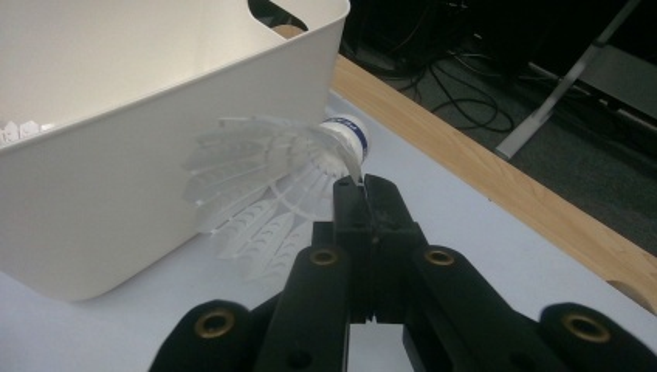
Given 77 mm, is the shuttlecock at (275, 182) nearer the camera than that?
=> No.
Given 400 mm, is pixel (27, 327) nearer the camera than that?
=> Yes.
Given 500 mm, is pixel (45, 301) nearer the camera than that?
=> Yes.
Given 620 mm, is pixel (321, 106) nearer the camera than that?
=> Yes.
